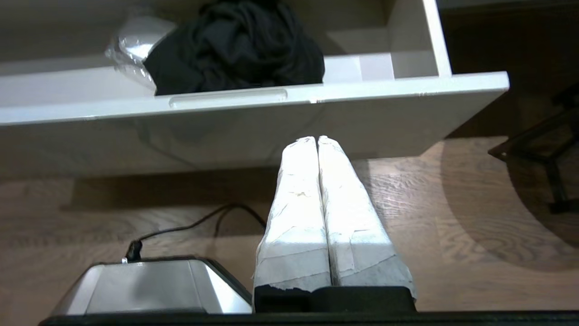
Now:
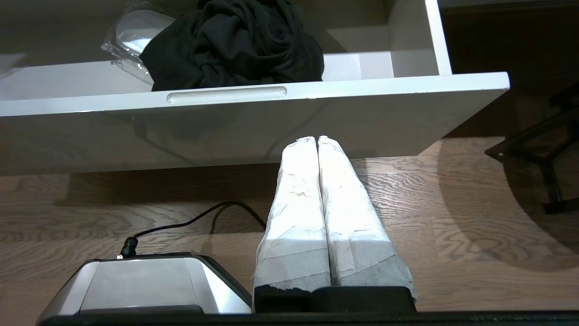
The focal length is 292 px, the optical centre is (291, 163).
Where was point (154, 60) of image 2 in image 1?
[156, 66]
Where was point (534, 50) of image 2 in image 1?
[536, 49]
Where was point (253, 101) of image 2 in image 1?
[254, 104]
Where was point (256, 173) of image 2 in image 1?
[258, 176]
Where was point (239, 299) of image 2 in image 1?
[242, 300]
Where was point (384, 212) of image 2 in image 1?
[387, 213]
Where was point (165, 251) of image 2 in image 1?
[169, 254]
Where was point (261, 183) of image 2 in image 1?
[264, 186]
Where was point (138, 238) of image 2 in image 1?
[143, 241]
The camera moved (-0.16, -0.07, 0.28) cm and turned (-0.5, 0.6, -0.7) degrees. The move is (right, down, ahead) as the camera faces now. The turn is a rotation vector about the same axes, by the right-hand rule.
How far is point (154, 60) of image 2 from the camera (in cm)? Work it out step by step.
In image 1: (156, 66)
Lens distortion: small
Corrected for the turn = (156, 66) rotated by (0.5, -0.6, 0.7) degrees = (153, 61)
Shift in x = 153 - 154 = -1 px, too small to triangulate
Depth: about 44.3 cm
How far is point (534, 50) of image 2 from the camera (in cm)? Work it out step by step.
In image 1: (536, 49)
Lens distortion: small
Corrected for the turn = (536, 49) rotated by (0.5, -0.6, 0.7) degrees = (533, 50)
Shift in x = 533 - 534 = -1 px, too small to triangulate
Depth: about 91.5 cm
